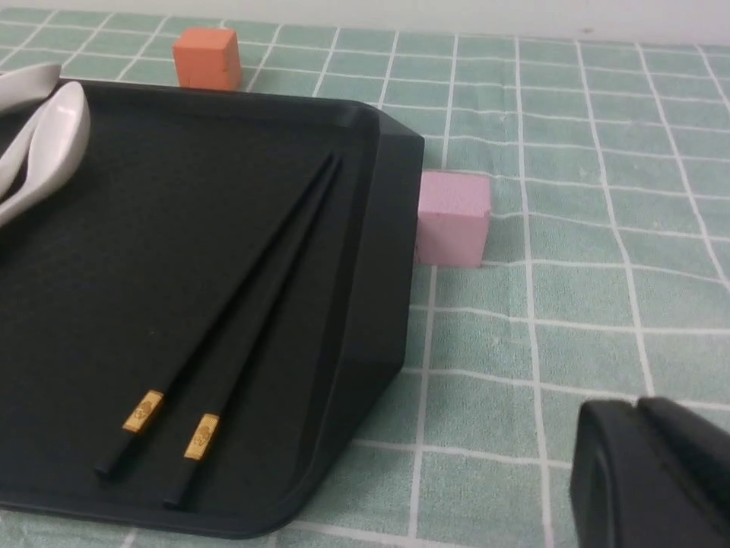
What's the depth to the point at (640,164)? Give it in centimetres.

40.3 cm

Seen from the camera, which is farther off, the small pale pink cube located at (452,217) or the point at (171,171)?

The point at (171,171)

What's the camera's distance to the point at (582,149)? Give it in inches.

16.3 in

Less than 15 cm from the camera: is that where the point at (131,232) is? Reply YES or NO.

NO

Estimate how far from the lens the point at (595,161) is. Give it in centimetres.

40.5 cm

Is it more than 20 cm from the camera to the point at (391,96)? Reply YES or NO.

YES

